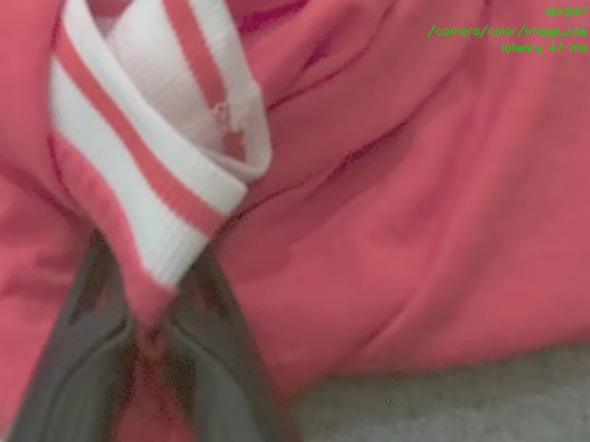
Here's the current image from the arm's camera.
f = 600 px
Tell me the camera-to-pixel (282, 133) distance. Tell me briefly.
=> Maybe 10.1cm.
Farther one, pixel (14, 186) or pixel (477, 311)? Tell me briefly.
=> Pixel (477, 311) lies farther out.
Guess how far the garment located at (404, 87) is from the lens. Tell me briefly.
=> Looks like 10.7cm.
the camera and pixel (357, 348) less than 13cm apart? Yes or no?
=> yes
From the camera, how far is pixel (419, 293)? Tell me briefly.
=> That's 10.5cm.
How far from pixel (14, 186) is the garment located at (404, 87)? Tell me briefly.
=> 6.7cm or so.
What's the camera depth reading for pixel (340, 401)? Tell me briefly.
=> Pixel (340, 401) sits about 11.3cm away.
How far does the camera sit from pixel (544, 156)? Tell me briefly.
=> Roughly 11.4cm.
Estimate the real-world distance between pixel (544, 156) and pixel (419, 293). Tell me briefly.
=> 3.3cm
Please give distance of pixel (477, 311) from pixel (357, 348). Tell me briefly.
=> Just about 2.0cm.
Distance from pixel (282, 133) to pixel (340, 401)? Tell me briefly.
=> It's about 4.9cm.
